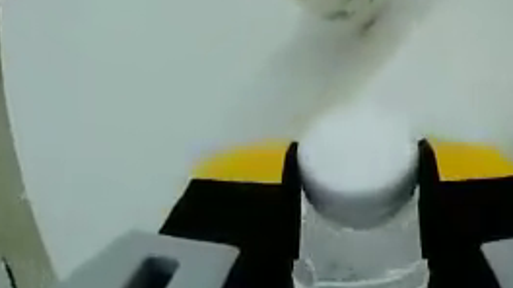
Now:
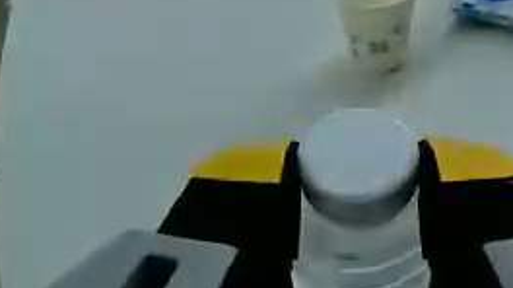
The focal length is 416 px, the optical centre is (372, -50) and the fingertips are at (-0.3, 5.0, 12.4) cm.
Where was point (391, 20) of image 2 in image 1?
out of view
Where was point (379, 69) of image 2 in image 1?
[351, 28]
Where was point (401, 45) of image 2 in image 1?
[367, 1]
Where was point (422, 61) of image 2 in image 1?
out of view
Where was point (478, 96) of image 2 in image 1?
[482, 40]
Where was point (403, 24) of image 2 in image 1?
out of view
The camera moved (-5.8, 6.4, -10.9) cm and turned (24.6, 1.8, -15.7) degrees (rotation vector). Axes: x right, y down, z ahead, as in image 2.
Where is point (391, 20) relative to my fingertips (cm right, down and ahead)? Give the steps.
Same point in image 1: out of view, so can't triangulate
Estimated depth ≈ 33.7 cm
Right of the camera = (x - centre x) · depth / focal length = (391 - 372) · 33.7 / 416 = 1.5 cm
Down from the camera = (y - centre y) · depth / focal length = (20 - (-50)) · 33.7 / 416 = 5.7 cm
Offset = (right, down, depth) - fingertips = (1.5, 5.7, 33.7) - (-0.3, 5.0, 12.4) = (1.8, 0.7, 21.3) cm
Would the fingertips close on that exact spot? no
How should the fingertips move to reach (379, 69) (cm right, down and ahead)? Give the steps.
Same point in image 1: (351, 28)
Lens distortion: small
With the camera's turn undone = (351, 28) rotated by (-24.6, -1.8, 15.7) degrees = (280, 228)
Disparity in y = 228 - 69 = 159 px
Pixels from centre = 228 - (-50) = 278 px
Depth = (focal length · move down - pixels from centre · move ahead) / disparity = (416 · 6.4 - 278 · (-10.9)) / 159 = (2662.4 - (-3030.2)) / 159 = 5692.6 / 159 = 35.8 cm
Right of the camera ≈ 0.6 cm
Down from the camera ≈ 10.5 cm
Offset = (right, down, depth) - fingertips = (0.6, 10.5, 35.8) - (-0.3, 5.0, 12.4) = (0.9, 5.5, 23.4) cm
Would the fingertips close on that exact spot? no
